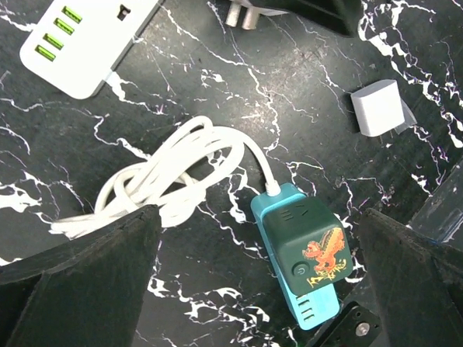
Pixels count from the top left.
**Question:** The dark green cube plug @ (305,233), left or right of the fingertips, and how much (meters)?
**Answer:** Around 0.034 meters right.

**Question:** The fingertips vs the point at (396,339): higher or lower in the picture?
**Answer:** In the picture, the fingertips appear higher than the point at (396,339).

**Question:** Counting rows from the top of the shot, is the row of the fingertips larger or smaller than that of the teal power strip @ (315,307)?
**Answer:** The row number is smaller for the fingertips.

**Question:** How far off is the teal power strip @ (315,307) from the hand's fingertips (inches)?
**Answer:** roughly 9.8 inches

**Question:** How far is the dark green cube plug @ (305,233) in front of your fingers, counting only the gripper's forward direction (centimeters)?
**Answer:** 4.9 centimeters from the fingertips.

